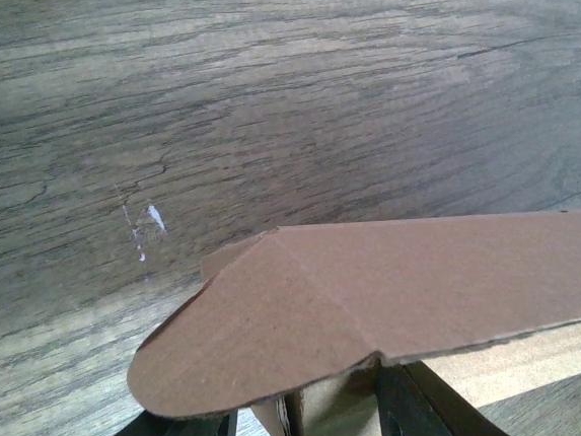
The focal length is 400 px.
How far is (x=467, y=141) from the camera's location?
8.92 inches

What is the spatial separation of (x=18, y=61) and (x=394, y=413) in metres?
0.178

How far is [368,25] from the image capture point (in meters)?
0.209

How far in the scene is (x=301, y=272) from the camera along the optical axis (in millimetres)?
80

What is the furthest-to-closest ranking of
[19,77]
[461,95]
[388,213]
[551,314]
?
[461,95] → [388,213] → [19,77] → [551,314]

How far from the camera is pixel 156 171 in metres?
0.170

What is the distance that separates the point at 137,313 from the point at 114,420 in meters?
0.043

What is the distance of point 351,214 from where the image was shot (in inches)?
7.81

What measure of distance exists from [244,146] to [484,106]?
0.149 m

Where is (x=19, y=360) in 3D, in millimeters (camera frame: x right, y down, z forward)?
(-101, 53, 150)

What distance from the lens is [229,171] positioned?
180 millimetres

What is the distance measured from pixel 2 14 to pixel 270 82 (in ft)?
0.349

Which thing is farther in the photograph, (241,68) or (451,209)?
(451,209)

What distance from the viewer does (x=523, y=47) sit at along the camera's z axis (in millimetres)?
247

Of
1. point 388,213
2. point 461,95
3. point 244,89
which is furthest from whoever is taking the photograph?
point 461,95

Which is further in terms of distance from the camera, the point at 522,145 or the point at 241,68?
the point at 522,145

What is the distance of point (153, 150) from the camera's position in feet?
0.558

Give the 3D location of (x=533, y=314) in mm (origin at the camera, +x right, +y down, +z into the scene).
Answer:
(47, 19, 75)

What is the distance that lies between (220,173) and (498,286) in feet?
0.416

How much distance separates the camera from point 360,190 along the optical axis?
20.1cm

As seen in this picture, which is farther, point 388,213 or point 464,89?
point 464,89

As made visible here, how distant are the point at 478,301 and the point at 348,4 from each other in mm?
182

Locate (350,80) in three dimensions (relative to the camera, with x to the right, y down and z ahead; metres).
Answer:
(0.031, -0.070, 0.203)
